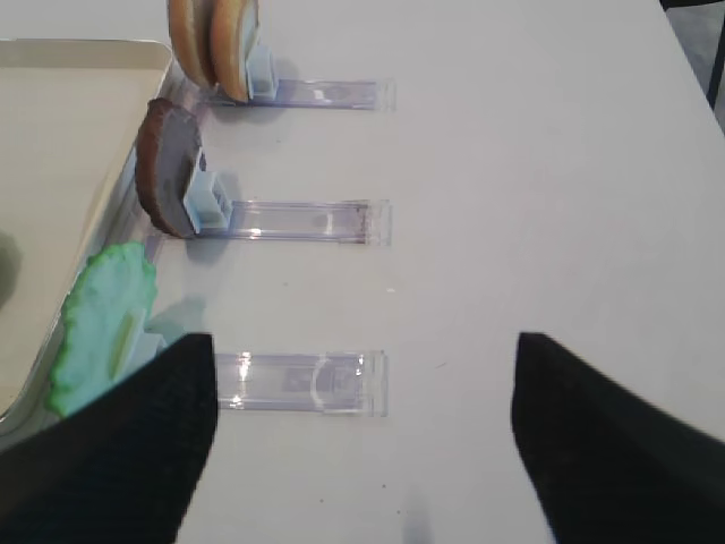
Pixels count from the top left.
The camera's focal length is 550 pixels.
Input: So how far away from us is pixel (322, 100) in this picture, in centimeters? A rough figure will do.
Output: 46cm from the camera.
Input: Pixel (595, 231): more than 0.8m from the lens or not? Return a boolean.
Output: False
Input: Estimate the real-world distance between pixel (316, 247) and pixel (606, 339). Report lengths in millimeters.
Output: It comes to 189mm.
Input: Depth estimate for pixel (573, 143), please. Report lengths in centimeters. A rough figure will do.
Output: Close to 44cm.
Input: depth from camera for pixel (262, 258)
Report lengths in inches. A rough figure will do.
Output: It's roughly 14in from the lens.
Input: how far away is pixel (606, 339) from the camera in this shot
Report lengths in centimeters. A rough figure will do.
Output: Depth: 33cm.
